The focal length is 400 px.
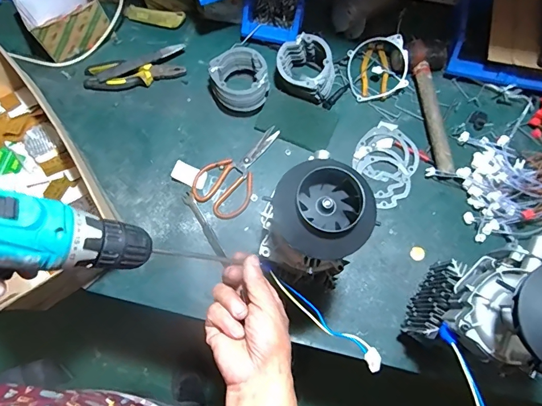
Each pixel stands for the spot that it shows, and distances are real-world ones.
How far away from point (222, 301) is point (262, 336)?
58 millimetres

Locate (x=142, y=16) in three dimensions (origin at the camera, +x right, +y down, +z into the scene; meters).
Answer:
(-0.271, -0.394, 0.847)

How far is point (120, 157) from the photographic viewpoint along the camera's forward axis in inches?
30.24

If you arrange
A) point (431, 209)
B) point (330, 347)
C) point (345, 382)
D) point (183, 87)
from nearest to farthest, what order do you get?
point (330, 347) → point (431, 209) → point (183, 87) → point (345, 382)

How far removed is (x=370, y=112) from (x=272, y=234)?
0.408 metres

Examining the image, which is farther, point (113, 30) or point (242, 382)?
point (113, 30)

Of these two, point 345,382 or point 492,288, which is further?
point 345,382

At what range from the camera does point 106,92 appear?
80.9 cm

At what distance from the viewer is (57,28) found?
2.513ft

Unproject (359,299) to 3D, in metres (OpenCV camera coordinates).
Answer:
(0.153, 0.168, 0.693)

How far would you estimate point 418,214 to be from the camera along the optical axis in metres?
0.735

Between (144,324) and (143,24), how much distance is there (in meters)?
0.966

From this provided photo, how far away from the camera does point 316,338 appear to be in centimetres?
67.2

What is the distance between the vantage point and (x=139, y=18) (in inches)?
33.41

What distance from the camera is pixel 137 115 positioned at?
79.7 centimetres

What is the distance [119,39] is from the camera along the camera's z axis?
0.850 meters

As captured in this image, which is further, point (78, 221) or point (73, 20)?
point (73, 20)

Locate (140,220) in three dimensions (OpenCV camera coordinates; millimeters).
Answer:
(-240, 32, 739)

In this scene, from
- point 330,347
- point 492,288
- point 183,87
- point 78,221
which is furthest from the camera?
point 183,87

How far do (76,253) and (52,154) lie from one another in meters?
0.529

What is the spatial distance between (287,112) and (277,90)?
51mm

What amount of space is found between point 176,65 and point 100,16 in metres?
0.171

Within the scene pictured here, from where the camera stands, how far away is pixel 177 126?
0.789 meters
